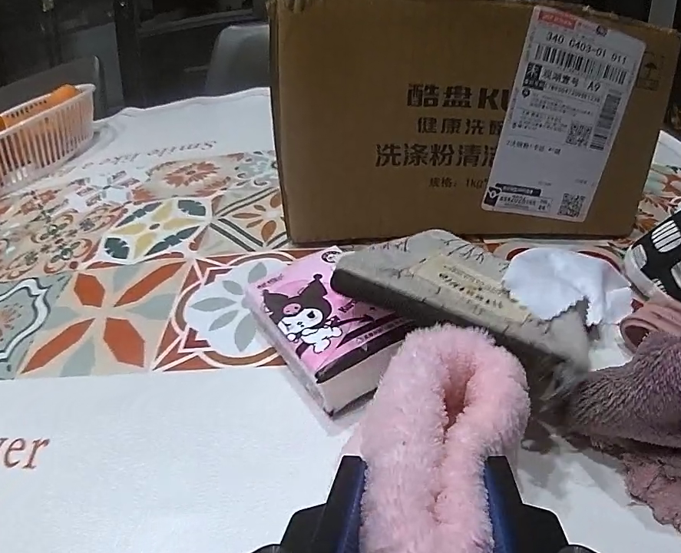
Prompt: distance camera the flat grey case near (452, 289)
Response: 16.5 cm

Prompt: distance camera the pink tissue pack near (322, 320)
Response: 18.5 cm

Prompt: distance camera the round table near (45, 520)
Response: 14.3 cm

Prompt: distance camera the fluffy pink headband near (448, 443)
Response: 11.4 cm

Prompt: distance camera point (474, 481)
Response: 10.0 cm

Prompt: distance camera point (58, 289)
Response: 27.2 cm

